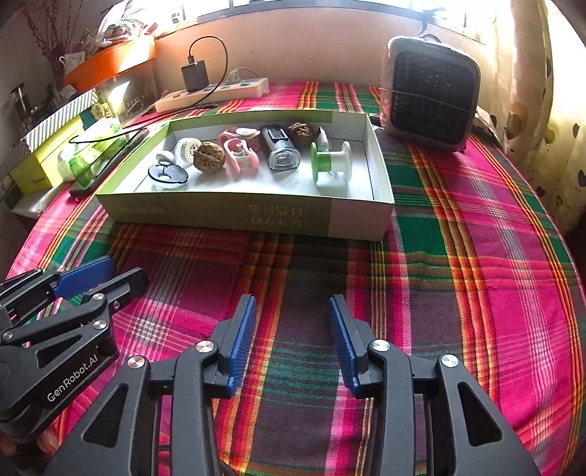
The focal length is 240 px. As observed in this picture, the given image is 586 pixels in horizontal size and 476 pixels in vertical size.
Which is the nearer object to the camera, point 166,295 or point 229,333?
point 229,333

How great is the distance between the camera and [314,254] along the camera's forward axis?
0.151m

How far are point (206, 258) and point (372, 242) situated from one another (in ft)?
0.370

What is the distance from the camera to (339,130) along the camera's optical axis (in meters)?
0.236

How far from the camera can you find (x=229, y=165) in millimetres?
220

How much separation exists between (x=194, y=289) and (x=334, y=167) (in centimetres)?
13.4

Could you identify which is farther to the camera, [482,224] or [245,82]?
[245,82]

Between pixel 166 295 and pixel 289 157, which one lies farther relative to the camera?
pixel 289 157

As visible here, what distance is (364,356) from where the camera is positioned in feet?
0.235

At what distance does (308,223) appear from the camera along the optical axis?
0.150 m

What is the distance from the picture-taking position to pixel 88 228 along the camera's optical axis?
7.29 inches

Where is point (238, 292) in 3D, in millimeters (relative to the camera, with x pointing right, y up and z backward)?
(-33, -32, -136)

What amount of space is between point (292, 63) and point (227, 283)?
533mm

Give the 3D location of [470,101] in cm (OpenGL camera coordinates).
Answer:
(19.3, 14.8, -16.9)

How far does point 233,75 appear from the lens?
386mm

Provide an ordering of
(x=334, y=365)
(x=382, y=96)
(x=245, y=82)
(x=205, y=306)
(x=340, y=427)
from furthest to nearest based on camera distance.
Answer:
(x=245, y=82) → (x=382, y=96) → (x=205, y=306) → (x=334, y=365) → (x=340, y=427)

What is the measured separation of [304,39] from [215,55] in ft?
0.741

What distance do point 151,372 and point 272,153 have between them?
18.3 centimetres

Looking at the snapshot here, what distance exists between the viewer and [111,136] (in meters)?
0.293

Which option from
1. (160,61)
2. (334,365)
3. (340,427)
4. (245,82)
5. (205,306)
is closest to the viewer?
(340,427)

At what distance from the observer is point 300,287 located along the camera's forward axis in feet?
0.449

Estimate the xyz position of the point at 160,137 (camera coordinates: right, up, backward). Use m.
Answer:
(-0.159, 0.121, -0.234)

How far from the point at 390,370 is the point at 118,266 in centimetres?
19.3
